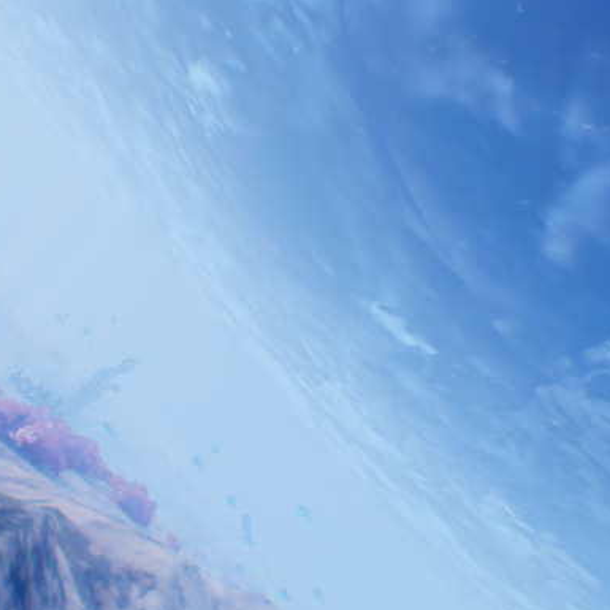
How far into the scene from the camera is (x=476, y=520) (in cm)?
2936

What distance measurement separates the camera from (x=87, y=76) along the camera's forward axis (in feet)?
107

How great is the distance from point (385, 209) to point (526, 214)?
17.1ft

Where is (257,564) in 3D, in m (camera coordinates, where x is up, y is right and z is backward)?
(-23.31, -4.14, -43.62)

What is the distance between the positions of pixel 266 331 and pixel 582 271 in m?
30.5

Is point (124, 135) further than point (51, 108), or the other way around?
point (51, 108)

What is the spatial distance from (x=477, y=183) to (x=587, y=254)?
3.00 meters

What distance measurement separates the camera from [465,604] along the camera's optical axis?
2072 inches

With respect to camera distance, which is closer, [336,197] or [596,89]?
[596,89]

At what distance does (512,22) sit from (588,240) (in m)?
4.47

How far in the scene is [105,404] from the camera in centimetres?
4008

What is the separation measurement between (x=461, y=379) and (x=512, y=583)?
22347 millimetres

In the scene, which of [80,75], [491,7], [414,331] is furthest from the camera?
[80,75]

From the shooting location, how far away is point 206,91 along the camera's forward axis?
2075 centimetres

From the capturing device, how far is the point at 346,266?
823 inches

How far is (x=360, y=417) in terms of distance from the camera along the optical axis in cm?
3486

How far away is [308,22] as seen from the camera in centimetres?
1351

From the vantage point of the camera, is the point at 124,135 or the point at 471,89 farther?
the point at 124,135

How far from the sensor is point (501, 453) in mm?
20511

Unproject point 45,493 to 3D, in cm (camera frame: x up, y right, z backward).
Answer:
(-235, -318, -627)

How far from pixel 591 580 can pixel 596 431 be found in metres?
12.3

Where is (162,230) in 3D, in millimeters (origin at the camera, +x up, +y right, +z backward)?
(6215, -12189, -45861)

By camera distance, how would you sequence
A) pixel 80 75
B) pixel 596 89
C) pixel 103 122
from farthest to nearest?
pixel 103 122 → pixel 80 75 → pixel 596 89
